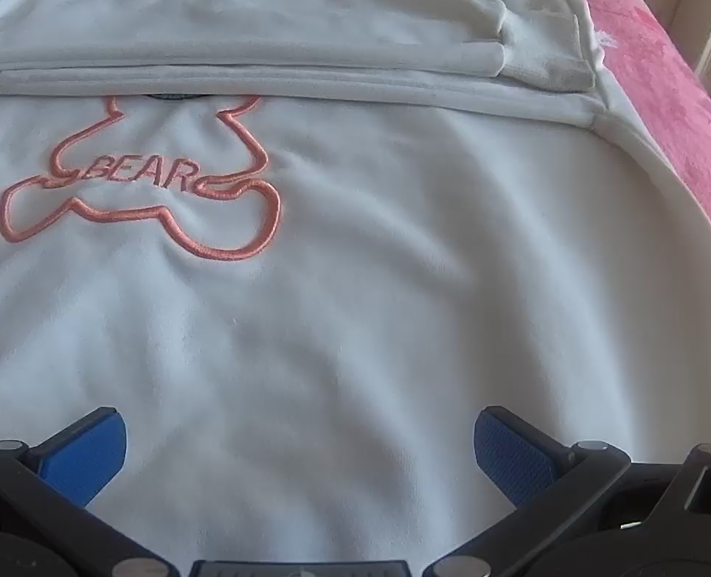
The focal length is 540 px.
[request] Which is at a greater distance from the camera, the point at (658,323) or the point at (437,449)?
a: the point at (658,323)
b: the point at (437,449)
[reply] a
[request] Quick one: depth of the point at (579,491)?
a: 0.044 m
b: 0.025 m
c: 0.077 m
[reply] c
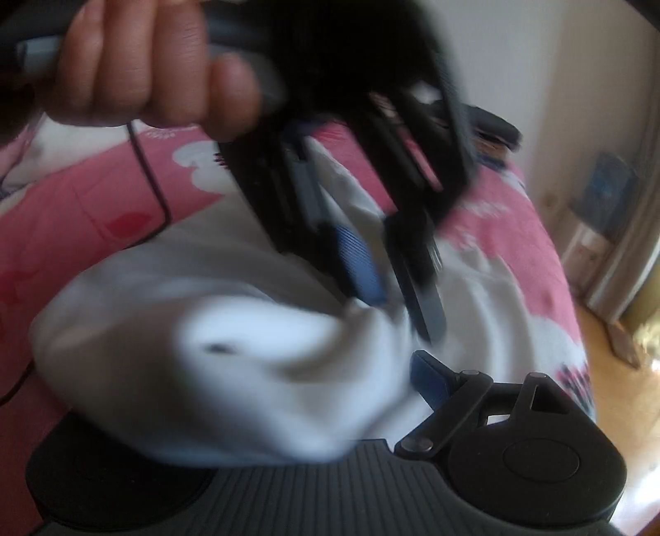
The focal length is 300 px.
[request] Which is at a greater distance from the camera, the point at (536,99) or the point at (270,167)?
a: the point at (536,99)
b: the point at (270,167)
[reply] a
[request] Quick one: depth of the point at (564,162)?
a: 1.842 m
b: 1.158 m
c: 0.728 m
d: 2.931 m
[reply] b
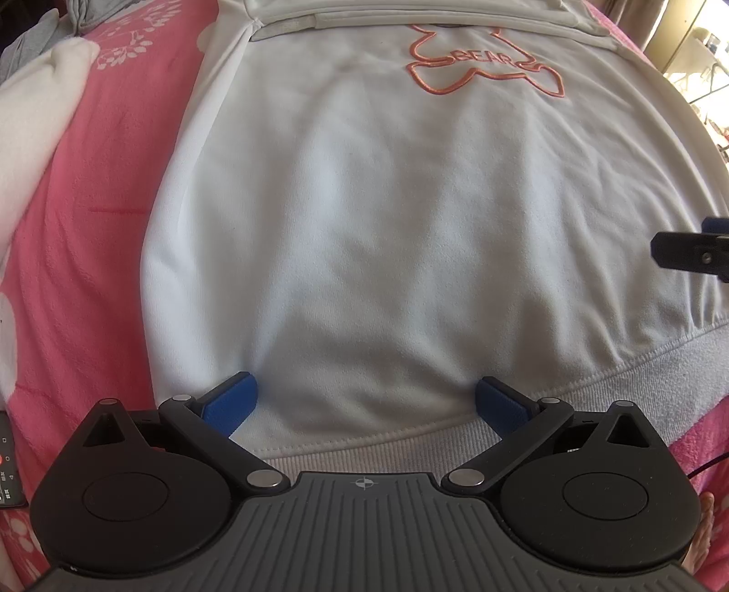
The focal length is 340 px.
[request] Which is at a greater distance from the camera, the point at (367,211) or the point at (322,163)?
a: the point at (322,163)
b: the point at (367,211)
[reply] a
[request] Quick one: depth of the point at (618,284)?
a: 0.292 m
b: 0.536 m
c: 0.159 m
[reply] c
